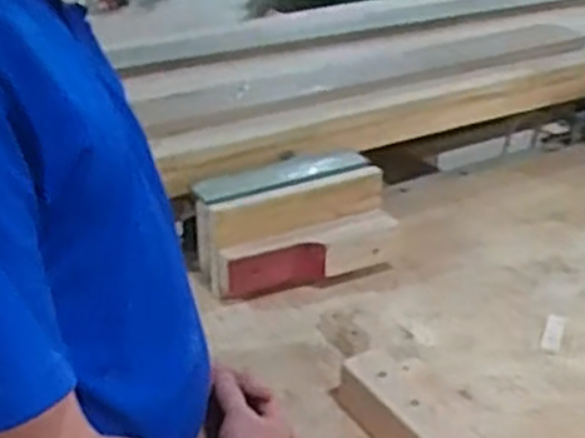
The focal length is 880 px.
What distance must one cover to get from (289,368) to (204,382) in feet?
0.908

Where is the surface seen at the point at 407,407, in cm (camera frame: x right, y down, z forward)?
(11.2, 18.3, 85.7)

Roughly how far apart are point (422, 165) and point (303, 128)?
0.946ft

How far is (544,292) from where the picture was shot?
113.4cm

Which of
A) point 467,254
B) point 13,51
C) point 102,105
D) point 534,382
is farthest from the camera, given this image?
point 467,254

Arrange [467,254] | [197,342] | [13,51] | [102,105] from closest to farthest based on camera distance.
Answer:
[13,51] → [102,105] → [197,342] → [467,254]

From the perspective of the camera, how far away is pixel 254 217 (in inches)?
43.59

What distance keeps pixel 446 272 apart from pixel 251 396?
0.449 m

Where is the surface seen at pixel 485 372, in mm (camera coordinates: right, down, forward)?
(217, 173, 995)

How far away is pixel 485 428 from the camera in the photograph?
2.975 ft

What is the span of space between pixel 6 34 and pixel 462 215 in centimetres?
97.9

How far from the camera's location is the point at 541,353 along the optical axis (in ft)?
3.368

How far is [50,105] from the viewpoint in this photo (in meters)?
0.529

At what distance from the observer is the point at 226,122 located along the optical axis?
1.278 meters

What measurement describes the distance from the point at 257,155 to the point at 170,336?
56.7cm

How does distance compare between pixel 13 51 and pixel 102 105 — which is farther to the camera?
pixel 102 105

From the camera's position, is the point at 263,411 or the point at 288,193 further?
the point at 288,193

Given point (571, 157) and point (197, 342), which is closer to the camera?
point (197, 342)

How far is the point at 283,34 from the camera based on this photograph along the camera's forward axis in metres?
1.832

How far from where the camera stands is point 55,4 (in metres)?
0.661

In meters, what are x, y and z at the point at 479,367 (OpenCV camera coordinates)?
(0.211, 0.168, 1.000)

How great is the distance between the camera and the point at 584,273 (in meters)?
1.174

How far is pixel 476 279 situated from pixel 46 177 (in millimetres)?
763
